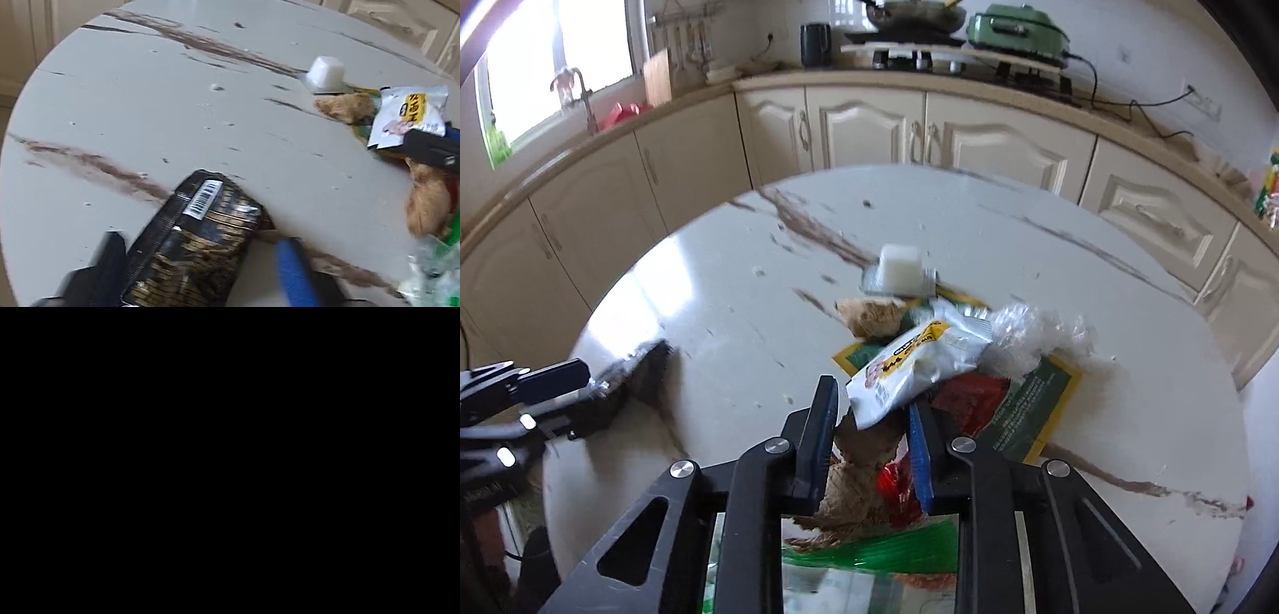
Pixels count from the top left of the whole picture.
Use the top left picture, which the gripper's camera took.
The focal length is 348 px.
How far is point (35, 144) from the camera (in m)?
0.187
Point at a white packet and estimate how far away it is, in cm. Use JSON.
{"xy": [410, 112], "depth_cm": 20.9}
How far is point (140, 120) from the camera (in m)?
0.218
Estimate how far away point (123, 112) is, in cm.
22.0
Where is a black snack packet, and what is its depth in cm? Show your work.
Position in the image: (194, 264)
Edges: (138, 236), (235, 283)
Size in the image = sqrt((235 - 138)^2 + (283 - 236)^2) = 108 px
Actual size ≈ 4.7 cm
Depth = focal length * actual size / size in the image = 348 * 4.7 / 108 = 15.1 cm
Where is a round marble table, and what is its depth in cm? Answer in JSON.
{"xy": [146, 112], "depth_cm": 22.4}
